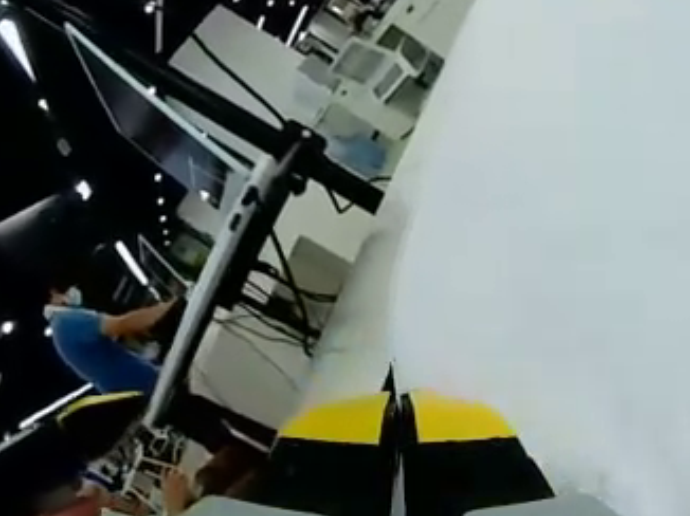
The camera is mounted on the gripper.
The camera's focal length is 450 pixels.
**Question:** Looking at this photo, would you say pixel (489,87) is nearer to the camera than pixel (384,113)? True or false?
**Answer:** True.

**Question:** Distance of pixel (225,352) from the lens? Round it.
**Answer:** 159 centimetres.

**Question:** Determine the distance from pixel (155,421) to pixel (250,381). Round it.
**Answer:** 132 centimetres.

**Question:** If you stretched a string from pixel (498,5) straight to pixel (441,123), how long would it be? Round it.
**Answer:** 21 centimetres.

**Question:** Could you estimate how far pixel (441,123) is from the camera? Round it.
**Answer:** 44 centimetres.

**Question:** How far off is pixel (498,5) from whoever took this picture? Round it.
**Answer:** 48 centimetres.

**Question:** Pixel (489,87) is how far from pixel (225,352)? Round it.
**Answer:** 144 centimetres.

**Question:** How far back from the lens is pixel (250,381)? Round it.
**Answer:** 161 centimetres.

